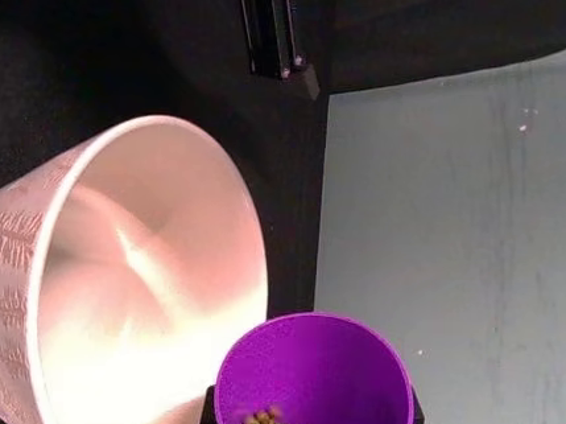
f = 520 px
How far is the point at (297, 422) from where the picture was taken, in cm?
I'd estimate 16.9 cm.
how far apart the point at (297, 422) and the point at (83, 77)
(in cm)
Best guess: 19.0 cm.
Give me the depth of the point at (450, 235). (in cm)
Maybe 75.1 cm.
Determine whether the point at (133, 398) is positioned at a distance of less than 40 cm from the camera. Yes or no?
Yes
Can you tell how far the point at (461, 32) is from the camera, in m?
The depth is 0.747 m.
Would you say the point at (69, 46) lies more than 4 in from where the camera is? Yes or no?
Yes
